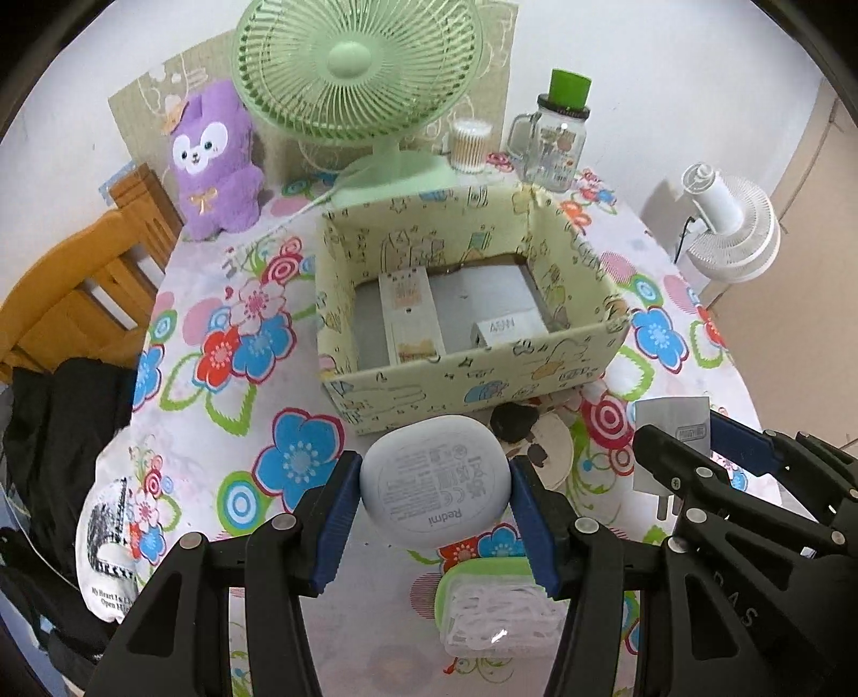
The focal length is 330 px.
(1) Would rotating the camera to the right push the purple plush further from the centre of view?
Solution: yes
(2) If the purple plush were knocked straight sideways toward the closer of the photo's left and right edges, which edge would it head for, left or right?
Solution: left
